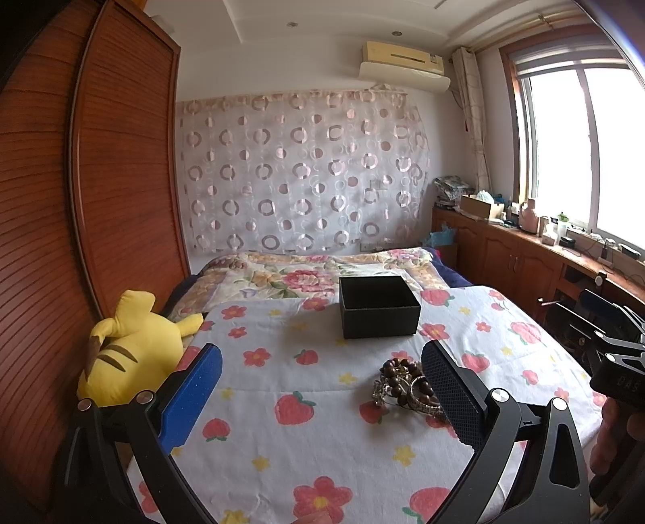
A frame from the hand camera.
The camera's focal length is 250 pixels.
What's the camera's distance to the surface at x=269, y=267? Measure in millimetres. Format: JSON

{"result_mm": 1396}

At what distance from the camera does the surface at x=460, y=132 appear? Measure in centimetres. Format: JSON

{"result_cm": 196.1}

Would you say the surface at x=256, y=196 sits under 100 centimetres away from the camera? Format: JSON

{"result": false}

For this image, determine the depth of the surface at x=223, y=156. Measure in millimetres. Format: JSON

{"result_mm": 1883}

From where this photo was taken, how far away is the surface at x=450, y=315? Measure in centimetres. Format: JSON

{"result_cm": 44.5}

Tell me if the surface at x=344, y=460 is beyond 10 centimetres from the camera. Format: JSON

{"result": true}

